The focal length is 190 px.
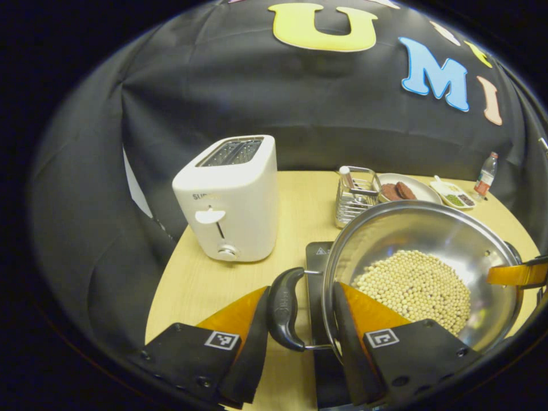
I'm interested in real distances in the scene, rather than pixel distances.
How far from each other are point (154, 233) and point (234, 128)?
0.533m

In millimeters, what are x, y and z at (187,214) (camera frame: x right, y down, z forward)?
(-135, 16, 260)

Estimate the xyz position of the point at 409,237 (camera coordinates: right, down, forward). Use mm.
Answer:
(197, 54, 209)

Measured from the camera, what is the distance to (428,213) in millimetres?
192

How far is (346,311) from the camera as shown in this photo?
3.55 inches

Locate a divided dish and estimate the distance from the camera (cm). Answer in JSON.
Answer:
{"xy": [453, 194], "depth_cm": 40.1}

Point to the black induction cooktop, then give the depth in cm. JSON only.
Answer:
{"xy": [314, 257], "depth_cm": 26.0}

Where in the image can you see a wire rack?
(353,196)

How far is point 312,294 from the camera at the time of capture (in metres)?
0.211

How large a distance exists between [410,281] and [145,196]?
98.1 cm

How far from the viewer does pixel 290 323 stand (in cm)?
9.7

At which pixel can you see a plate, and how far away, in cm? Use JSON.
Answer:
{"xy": [422, 191], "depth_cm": 44.8}

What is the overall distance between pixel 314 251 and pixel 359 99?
1.660 ft

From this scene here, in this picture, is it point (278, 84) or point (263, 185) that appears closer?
point (263, 185)

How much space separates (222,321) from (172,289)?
0.281 meters

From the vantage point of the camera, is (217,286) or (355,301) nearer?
(355,301)

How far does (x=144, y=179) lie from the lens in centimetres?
65.9

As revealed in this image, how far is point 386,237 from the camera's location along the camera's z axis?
0.210 meters

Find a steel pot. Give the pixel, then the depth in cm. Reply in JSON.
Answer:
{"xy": [448, 234], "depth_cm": 17.9}

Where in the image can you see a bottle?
(484, 174)

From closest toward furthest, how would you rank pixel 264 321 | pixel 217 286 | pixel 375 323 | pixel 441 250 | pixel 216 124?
pixel 375 323, pixel 264 321, pixel 441 250, pixel 217 286, pixel 216 124

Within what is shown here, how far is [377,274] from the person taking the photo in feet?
0.616

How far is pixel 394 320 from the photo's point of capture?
68mm
